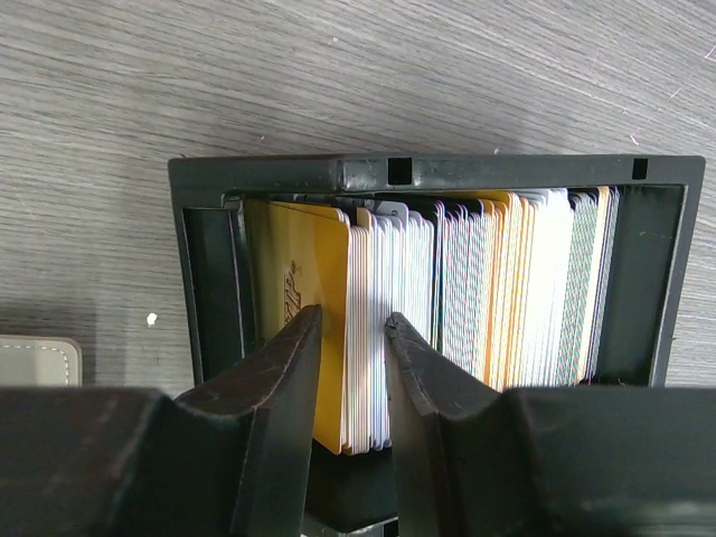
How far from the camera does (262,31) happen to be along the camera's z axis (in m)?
0.163

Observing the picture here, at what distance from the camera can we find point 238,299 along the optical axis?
0.141 m

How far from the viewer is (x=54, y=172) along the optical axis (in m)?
0.149

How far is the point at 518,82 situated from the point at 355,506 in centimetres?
19.6

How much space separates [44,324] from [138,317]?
0.031 metres

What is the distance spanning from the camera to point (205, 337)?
14.3 centimetres

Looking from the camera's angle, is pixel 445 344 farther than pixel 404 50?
No

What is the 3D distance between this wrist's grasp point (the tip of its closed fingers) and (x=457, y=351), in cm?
4.1

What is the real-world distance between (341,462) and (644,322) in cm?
13.4

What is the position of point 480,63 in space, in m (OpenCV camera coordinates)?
(0.055, -0.094, 0.199)

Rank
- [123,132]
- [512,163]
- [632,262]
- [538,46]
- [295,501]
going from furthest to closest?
[538,46] > [632,262] > [123,132] > [512,163] > [295,501]

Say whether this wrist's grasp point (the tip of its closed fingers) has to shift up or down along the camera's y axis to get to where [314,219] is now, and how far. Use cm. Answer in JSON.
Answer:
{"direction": "up", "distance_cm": 3.3}

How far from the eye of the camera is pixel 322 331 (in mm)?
143

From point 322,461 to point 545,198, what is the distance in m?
0.122

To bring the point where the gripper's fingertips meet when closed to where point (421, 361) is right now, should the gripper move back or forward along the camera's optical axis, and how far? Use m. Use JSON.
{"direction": "back", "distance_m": 0.052}

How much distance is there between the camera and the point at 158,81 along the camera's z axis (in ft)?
0.506

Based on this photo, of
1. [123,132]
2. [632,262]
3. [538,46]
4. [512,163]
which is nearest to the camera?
[512,163]

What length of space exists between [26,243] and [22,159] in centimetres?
2.8

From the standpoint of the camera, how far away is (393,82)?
0.611ft

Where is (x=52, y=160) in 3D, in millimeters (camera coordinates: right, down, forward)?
(-105, -37, 148)

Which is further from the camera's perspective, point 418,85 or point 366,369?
point 418,85

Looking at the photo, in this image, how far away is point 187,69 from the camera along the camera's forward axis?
0.514 feet

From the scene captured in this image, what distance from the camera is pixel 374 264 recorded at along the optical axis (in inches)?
5.27

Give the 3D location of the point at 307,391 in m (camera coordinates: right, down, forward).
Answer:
(-0.013, 0.030, 0.108)

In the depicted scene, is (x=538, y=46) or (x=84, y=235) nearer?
(x=84, y=235)

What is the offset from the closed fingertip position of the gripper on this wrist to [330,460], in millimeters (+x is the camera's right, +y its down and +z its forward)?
(-8, 50, 5)
